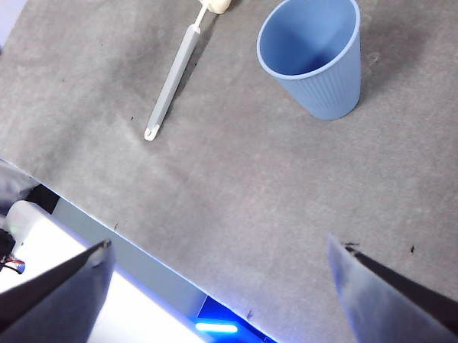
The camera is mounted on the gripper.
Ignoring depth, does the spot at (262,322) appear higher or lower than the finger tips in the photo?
Lower
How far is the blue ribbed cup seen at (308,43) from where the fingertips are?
About 10.5 in
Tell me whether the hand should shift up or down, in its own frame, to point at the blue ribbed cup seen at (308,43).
Up
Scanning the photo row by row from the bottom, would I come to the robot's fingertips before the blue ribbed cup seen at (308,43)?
Yes
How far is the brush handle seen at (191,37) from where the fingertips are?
About 15.6 in
